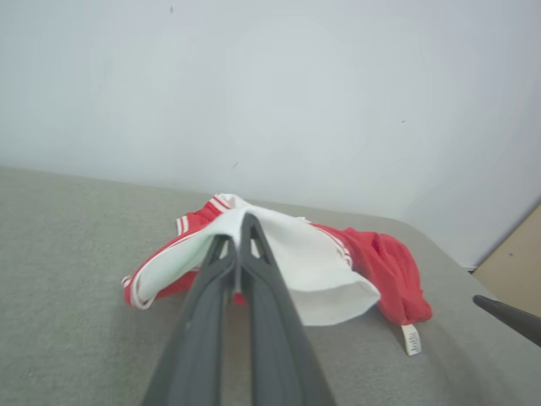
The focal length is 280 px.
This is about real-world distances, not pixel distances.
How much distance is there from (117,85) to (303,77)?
36.2 cm

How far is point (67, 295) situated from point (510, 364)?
1.814 feet

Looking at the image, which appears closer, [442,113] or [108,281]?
[108,281]

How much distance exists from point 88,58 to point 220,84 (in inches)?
9.11

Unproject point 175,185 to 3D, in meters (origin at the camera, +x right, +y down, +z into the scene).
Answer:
(-0.214, -0.039, 0.596)

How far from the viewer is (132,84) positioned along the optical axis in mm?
465

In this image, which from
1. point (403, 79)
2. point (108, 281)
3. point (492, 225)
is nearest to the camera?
point (108, 281)

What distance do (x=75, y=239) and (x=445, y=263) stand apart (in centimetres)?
64.7

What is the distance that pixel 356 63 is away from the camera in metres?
0.607

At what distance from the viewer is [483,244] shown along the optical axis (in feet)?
3.950

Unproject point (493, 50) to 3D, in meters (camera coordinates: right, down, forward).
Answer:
(0.535, -0.367, 0.707)

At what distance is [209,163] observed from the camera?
1.966 feet

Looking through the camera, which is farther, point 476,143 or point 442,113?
point 476,143

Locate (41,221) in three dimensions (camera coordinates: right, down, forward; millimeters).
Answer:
(-250, 19, 265)

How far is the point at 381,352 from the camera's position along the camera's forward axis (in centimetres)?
30.3

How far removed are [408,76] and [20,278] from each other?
78.7 cm

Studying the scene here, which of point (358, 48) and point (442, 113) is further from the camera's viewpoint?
point (442, 113)

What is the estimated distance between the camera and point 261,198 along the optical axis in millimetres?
699

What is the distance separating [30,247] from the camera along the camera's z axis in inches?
9.12

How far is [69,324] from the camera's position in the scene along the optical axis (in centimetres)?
19.1

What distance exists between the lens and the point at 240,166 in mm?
631

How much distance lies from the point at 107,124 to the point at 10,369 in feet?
1.445

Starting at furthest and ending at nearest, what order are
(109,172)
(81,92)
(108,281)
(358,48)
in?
(358,48), (109,172), (81,92), (108,281)
